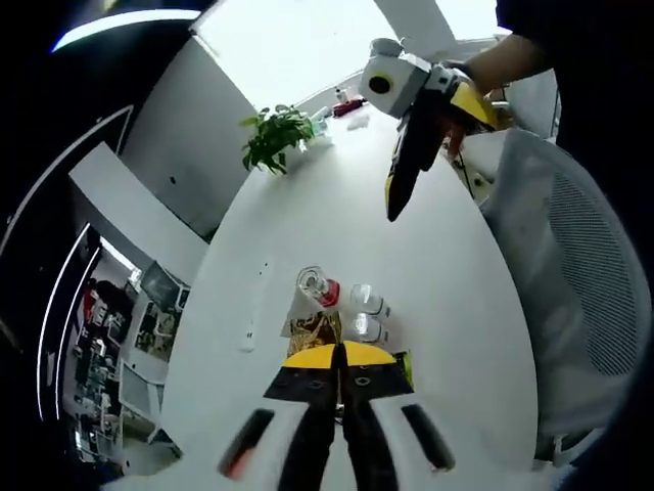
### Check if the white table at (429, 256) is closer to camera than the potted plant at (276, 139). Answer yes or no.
yes

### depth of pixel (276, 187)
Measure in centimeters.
100.4 centimeters

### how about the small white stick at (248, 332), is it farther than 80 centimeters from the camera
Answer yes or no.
no

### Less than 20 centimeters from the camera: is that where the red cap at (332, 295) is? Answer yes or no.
no

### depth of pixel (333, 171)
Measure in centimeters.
78.3 centimeters

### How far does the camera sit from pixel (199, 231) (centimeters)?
332.3 centimeters

